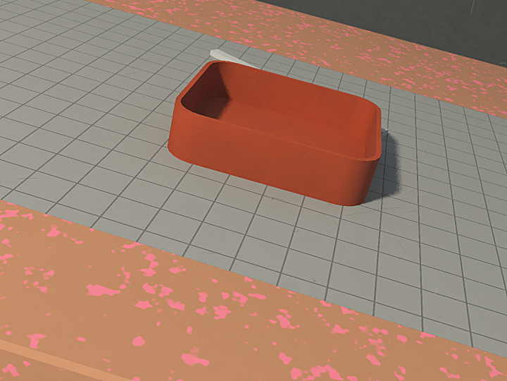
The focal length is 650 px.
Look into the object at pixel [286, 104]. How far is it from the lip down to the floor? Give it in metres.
0.025
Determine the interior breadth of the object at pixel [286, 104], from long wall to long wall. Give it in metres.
0.097
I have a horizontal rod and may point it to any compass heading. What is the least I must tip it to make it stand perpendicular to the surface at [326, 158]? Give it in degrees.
0
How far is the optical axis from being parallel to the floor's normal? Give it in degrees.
62
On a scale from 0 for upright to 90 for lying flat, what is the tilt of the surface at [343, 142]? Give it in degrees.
90
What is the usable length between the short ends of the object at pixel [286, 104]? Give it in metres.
0.110
